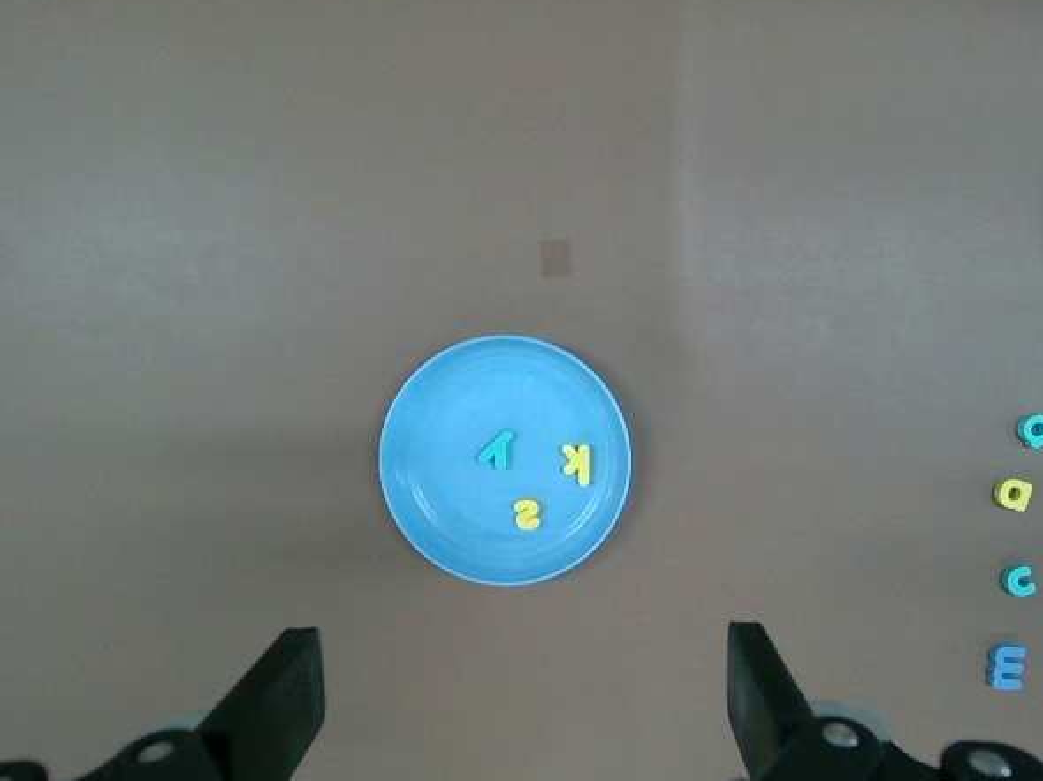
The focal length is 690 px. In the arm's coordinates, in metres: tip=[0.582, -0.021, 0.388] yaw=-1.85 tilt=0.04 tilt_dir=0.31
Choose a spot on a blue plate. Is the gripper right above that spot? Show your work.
Blue plate: pixel (444, 493)
Where the gripper would land: (569, 427)
Error right in the image ~ -0.102 m
Error up in the image ~ -0.053 m
Image right, in the arm's axes = (cos(yaw), sin(yaw)) = (cos(-1.85), sin(-1.85)) = (-0.276, -0.961)
Image up, in the arm's axes = (-sin(yaw), cos(yaw)) = (0.961, -0.276)
Move = error right * image right + error up * image up = -0.102 * (-0.276, -0.961) + (-0.053) * (0.961, -0.276) = (-0.023, 0.113) m
Target = tip + move = (0.582, -0.021) + (-0.023, 0.113) = (0.559, 0.092) m
Length of the move = sqrt((-0.023)**2 + 0.113**2) = 0.115 m
Lined up (within 0.02 m)? 0.115 >= 0.02, so no
